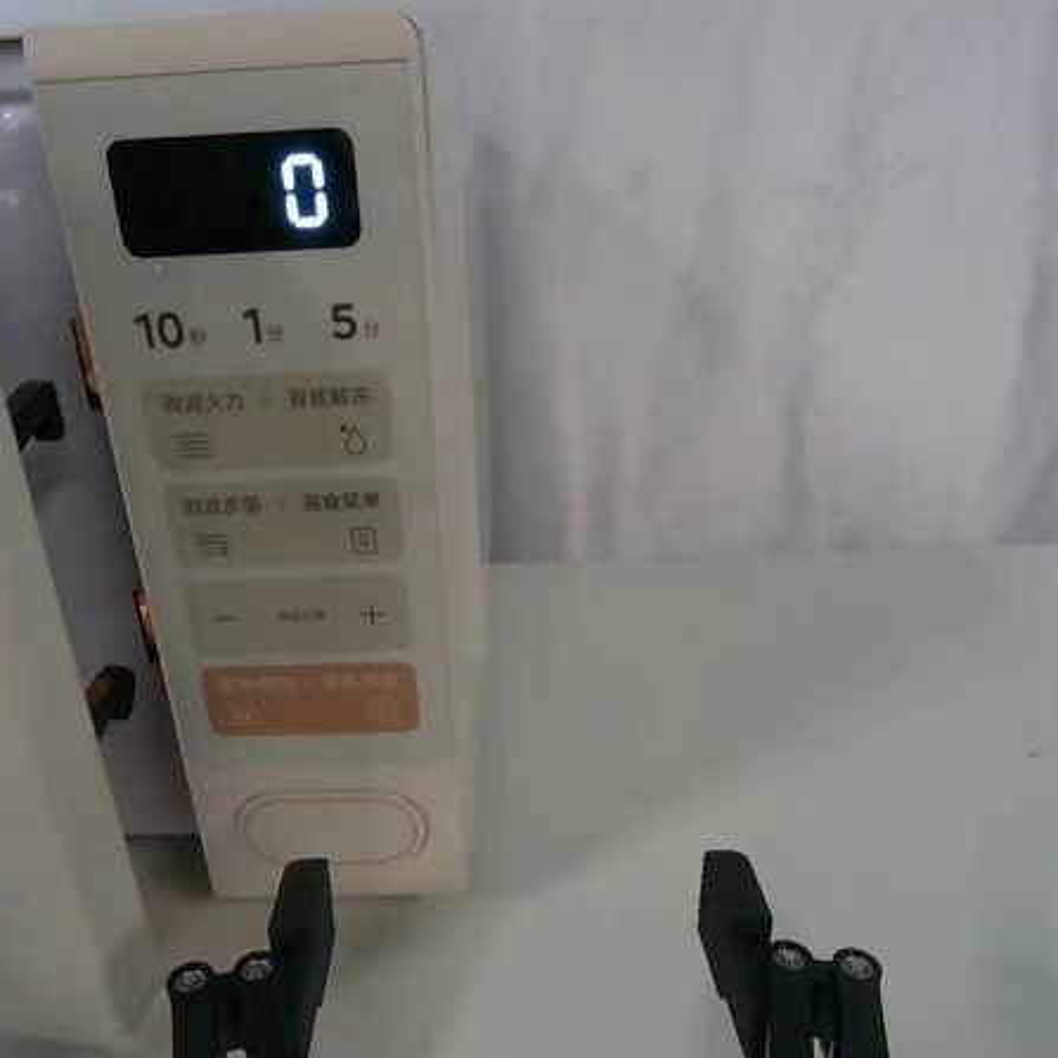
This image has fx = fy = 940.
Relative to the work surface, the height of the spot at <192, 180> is nine inches.
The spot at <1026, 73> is nine inches above the work surface.
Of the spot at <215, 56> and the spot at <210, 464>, the spot at <210, 464> is lower.
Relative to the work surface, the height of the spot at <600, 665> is zero inches.
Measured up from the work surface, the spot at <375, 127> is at nine inches.
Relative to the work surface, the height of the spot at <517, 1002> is zero inches.
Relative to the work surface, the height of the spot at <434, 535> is five inches.
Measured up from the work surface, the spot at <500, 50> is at ten inches.
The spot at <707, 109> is nine inches above the work surface.
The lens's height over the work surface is nine inches.
